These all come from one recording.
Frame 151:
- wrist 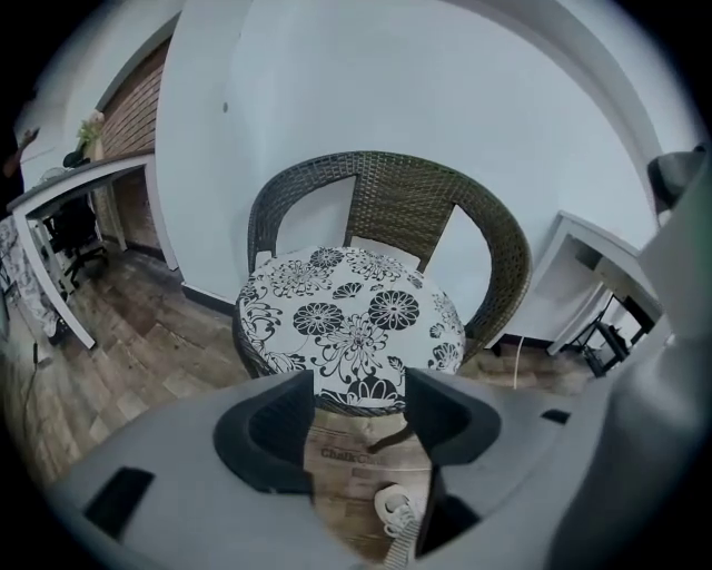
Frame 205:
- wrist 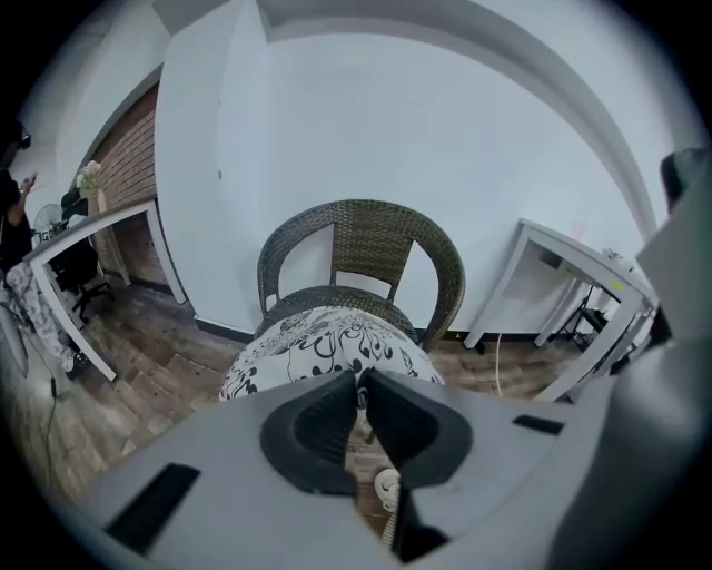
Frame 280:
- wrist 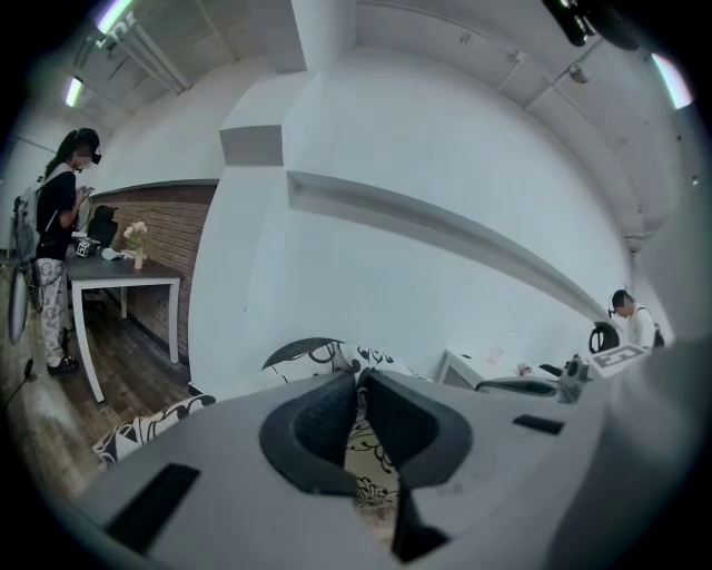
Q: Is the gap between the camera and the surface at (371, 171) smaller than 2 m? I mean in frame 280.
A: yes
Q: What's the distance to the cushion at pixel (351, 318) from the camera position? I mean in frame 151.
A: 0.24 m
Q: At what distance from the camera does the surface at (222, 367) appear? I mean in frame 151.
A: 0.45 m
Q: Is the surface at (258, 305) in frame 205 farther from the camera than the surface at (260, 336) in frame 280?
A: no
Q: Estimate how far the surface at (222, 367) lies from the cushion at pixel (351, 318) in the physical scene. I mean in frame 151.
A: 0.56 m
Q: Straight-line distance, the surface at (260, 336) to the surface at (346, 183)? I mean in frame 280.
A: 0.98 m
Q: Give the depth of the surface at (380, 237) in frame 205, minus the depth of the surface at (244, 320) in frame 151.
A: 0.37 m
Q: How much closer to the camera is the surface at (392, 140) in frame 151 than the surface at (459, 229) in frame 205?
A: 0.21 m
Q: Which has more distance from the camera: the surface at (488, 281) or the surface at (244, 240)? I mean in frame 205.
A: the surface at (488, 281)
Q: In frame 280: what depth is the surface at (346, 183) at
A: 0.76 m
